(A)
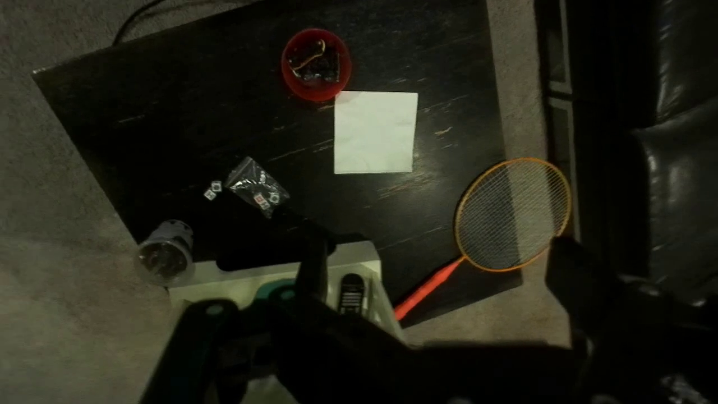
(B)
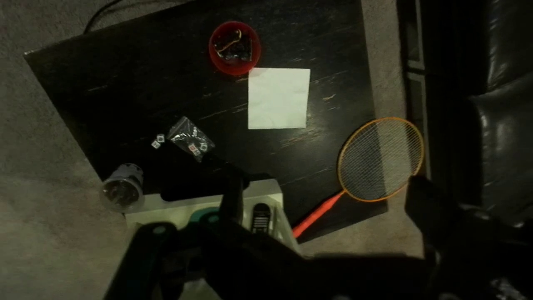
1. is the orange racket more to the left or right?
right
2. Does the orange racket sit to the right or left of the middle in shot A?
right
